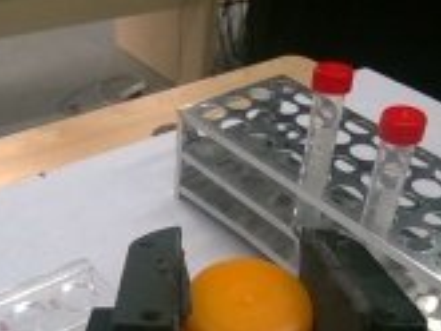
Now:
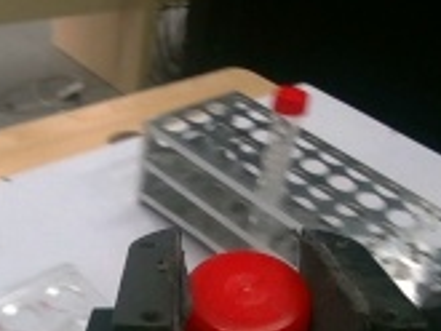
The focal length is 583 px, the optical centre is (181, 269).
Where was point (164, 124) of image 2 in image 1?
[201, 112]
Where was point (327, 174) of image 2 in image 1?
[378, 160]
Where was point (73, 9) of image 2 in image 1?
[133, 8]
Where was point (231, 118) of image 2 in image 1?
[276, 104]
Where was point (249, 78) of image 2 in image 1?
[303, 64]
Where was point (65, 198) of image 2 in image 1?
[101, 193]
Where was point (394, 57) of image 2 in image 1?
out of view
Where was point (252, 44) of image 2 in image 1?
[315, 34]
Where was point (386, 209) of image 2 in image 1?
out of view
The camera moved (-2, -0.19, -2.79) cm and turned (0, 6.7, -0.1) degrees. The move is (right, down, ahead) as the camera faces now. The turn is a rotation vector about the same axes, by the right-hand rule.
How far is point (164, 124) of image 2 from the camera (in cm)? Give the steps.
In image 1: (201, 112)
Lens distortion: small
Without the rotation = (201, 112) rotated by (0, -6.7, 0.1) degrees = (133, 112)
Shift in x = 133 − 164 = -31 px
Pixels from centre = 133 − 181 = -48 px
Depth = (focal length × move right − pixels from centre × move ahead) ÷ shift = (583 × (-2) − (-48) × (-2.79)) ÷ (-31) = (-1166 − 133.92) ÷ (-31) = -1299.92 ÷ (-31) = 41.9 cm
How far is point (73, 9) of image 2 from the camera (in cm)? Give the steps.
In image 1: (133, 8)
Lens distortion: small
Without the rotation = (133, 8) rotated by (0, -6.7, 0.1) degrees = (64, 4)
Shift in x = 64 − 73 = -9 px, too small to triangulate
Depth ≈ 170.5 cm
